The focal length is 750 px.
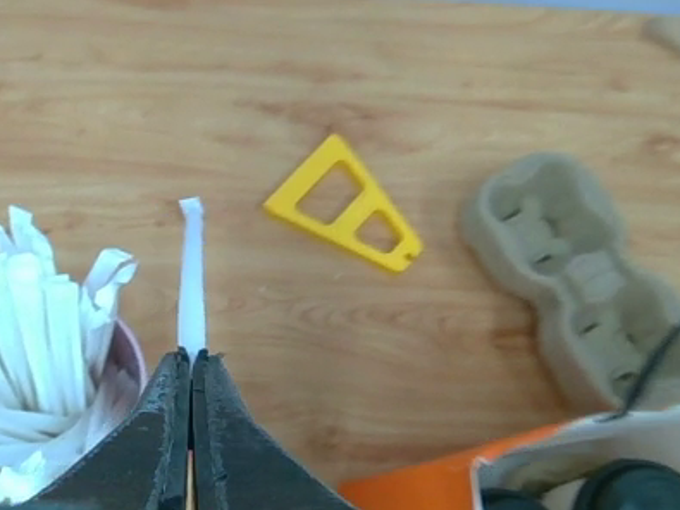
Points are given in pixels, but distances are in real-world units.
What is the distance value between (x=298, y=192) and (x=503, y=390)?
233mm

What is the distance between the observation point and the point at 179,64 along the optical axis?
678 mm

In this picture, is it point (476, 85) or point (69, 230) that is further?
point (476, 85)

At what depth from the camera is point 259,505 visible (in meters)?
0.076

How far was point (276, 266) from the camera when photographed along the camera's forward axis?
0.627m

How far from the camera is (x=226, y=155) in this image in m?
0.654

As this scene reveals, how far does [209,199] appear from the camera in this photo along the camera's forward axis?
635 millimetres

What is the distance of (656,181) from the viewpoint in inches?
29.32

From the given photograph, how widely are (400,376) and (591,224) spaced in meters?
0.193

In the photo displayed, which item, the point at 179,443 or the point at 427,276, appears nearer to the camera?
the point at 179,443

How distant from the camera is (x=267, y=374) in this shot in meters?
0.592

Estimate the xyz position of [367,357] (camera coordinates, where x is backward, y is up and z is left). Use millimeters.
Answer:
(-617, -84, -20)

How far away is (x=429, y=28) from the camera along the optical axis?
0.754m

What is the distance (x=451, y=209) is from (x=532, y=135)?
0.115 meters

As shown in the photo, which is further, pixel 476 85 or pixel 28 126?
pixel 476 85

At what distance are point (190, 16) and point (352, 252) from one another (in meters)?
0.276

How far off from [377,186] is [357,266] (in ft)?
0.237

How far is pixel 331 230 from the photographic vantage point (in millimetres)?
636

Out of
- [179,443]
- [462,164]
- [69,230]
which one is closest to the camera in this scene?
[179,443]

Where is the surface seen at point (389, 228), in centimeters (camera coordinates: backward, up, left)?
(-65.8, 2.2, -3.9)

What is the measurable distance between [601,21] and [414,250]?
338mm

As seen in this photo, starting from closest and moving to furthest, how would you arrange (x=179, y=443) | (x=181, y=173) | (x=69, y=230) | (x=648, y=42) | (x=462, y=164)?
(x=179, y=443), (x=69, y=230), (x=181, y=173), (x=462, y=164), (x=648, y=42)

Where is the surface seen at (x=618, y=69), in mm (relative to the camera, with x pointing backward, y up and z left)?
(-784, 178, -263)
